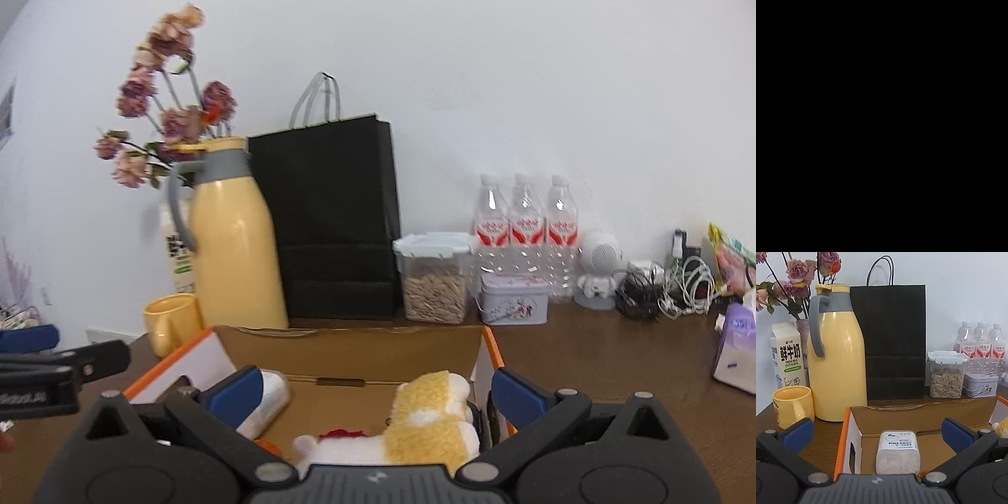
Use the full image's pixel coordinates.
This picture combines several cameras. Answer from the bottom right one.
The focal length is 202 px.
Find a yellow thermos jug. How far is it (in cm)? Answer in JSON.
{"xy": [836, 362], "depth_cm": 42.5}
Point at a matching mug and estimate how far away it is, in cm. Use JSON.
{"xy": [792, 405], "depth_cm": 38.6}
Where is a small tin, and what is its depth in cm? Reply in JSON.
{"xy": [980, 385], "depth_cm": 55.9}
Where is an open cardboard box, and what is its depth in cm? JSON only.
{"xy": [849, 427], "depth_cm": 32.0}
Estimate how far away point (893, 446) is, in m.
0.295
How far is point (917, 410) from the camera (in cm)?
38.6
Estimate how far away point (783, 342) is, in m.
0.492
